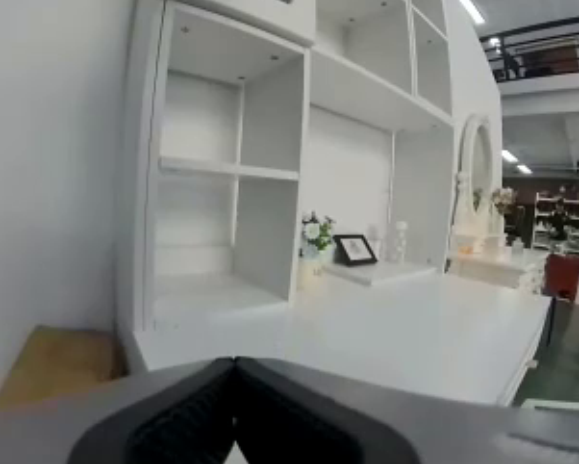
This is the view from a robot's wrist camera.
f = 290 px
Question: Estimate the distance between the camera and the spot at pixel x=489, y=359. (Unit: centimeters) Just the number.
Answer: 40.4

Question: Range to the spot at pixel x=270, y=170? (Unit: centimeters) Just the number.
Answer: 49.1

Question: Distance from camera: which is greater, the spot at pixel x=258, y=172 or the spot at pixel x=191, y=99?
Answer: spot at pixel x=191, y=99

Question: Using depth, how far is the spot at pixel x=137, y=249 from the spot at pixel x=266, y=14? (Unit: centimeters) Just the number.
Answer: 43.5

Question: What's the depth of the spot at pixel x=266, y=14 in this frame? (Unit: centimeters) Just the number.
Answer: 41.8

